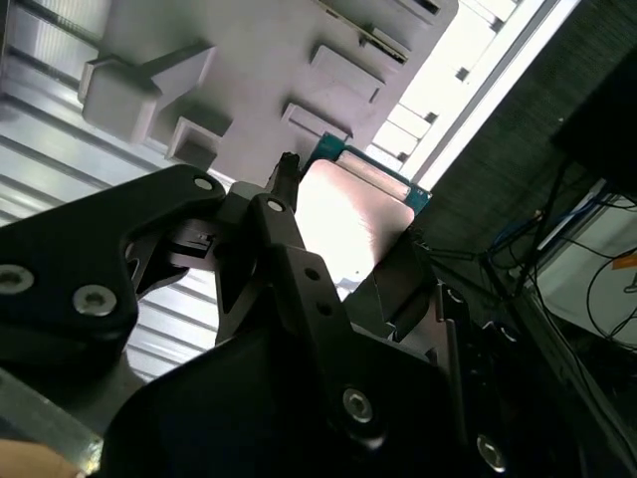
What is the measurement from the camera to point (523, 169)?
1.224 meters

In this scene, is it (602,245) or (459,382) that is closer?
(459,382)

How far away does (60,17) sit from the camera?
291mm

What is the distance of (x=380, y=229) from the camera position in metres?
0.144

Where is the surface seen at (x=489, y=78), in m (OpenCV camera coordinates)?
(0.136, -0.126, 0.310)

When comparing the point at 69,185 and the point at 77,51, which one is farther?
the point at 69,185

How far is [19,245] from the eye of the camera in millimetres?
64

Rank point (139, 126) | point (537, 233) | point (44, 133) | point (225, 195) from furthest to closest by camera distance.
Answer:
point (537, 233) > point (44, 133) > point (139, 126) > point (225, 195)

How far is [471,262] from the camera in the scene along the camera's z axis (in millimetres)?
1332

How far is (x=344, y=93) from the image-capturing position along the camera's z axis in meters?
0.310

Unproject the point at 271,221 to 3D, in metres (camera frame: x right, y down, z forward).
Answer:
(-0.011, -0.004, 0.100)

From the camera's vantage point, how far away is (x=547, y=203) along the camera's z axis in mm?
1182

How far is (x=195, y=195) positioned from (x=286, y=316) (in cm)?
4.1

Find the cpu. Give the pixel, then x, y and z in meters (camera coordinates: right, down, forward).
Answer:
[350,213], at (0.012, -0.008, 0.140)

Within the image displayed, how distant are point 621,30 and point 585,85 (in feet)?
0.459

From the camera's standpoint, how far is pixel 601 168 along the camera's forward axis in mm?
1041

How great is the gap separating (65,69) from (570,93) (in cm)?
123.5

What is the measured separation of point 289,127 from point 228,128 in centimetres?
5.0
